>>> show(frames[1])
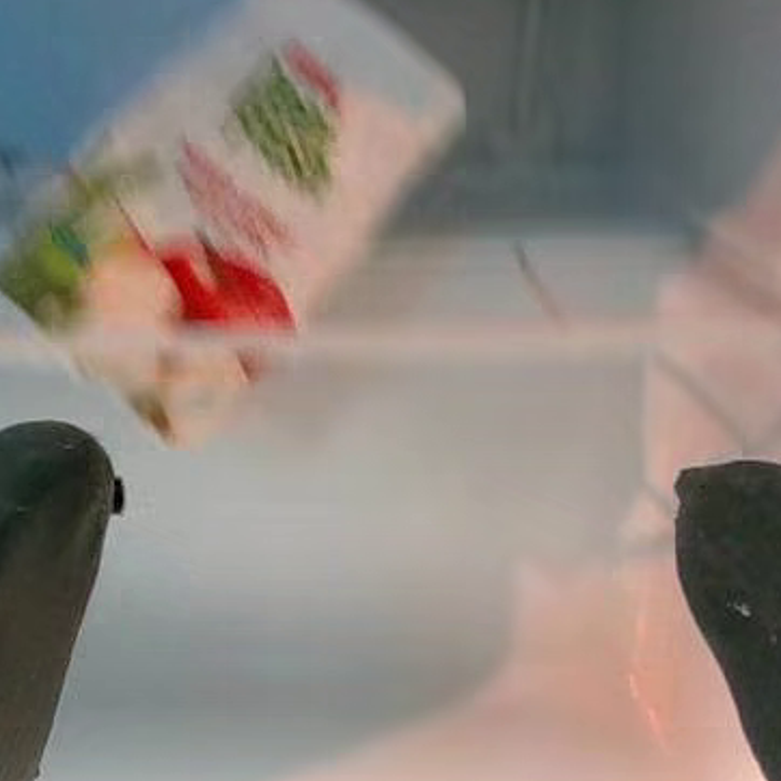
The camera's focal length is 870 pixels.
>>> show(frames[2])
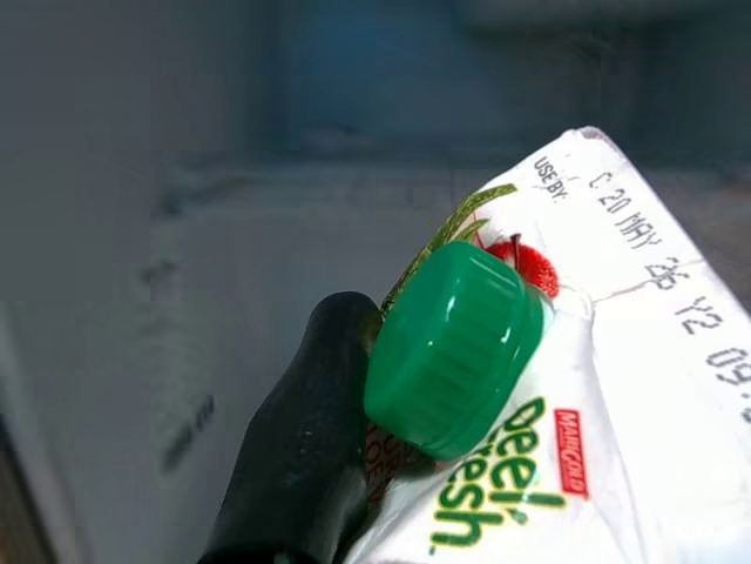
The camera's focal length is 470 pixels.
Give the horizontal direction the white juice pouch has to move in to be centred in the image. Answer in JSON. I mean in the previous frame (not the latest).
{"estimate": "right"}
